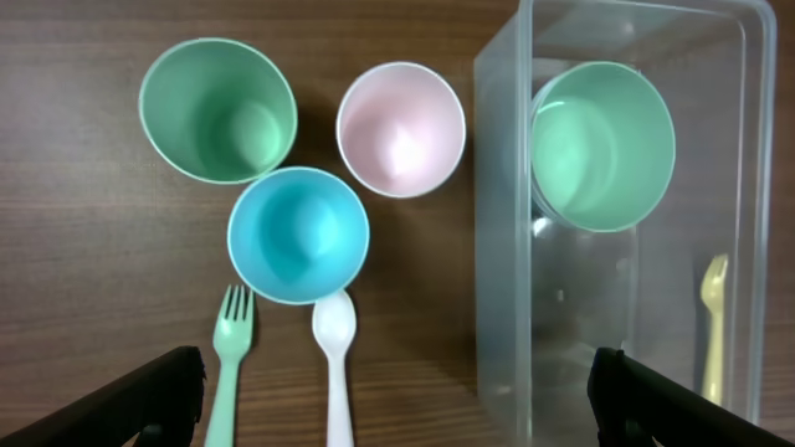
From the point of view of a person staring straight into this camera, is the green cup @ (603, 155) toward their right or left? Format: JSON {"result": "left"}
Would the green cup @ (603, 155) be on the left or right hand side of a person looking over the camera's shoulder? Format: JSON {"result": "right"}
